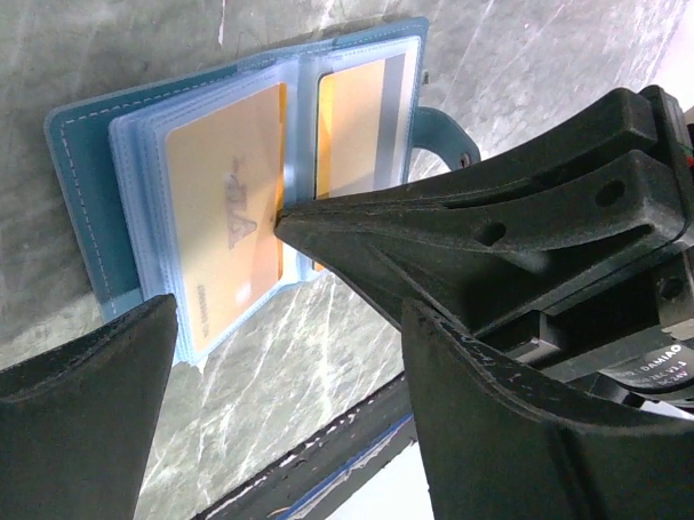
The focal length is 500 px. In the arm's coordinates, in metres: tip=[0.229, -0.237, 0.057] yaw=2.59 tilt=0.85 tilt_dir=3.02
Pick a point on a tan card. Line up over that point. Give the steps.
Tan card: pixel (225, 149)
Where the gripper would land: (220, 262)
Gap right in the image ≈ 0.005 m
Gap up in the image ≈ 0.040 m
Image right, in the arm's axes = (cos(yaw), sin(yaw)) = (cos(2.59), sin(2.59)) = (-0.852, 0.524)
Image up, in the arm's axes = (-sin(yaw), cos(yaw)) = (-0.524, -0.852)
Move = gap right × image right + gap up × image up = 0.005 × (-0.852, 0.524) + 0.040 × (-0.524, -0.852) = (-0.025, -0.031) m
Goal = tip + move = (0.229, -0.237) + (-0.025, -0.031) = (0.204, -0.268) m
Distance to move = √((-0.025)² + (-0.031)²) = 0.040 m
Lined up to begin with (within 0.02 m)? 0.040 ≥ 0.02, so no
